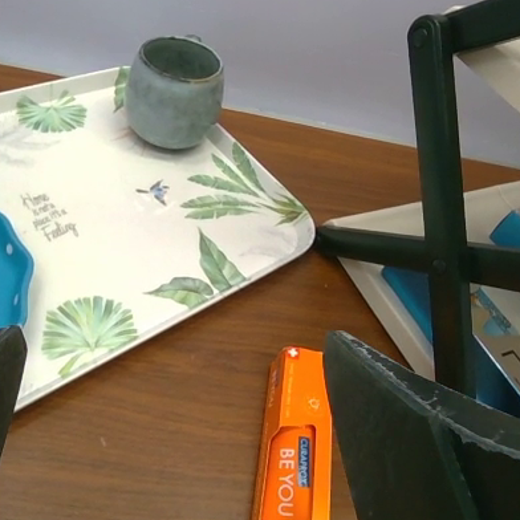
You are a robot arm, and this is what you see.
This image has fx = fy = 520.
Moving the grey cup located at (175, 80) toward the orange carton located at (291, 515): is that a move to the left or to the right in this view?
right
Is the grey cup located at (175, 80) farther from or closer to the camera than the orange carton located at (291, 515)? State which.
farther
To get to the leaf-patterned tray located at (141, 235) in this view, which way must the orange carton located at (291, 515) slide, left or right?
left
So the gripper opens to 7 cm. Is the grey cup located at (175, 80) narrow enough for it?
No.
Picture-wise, does getting the grey cup located at (175, 80) to the leaf-patterned tray located at (141, 235) require moving it down or up?
down
Toward the leaf-patterned tray located at (141, 235), does the orange carton located at (291, 515) need to move up or down in the image?
up
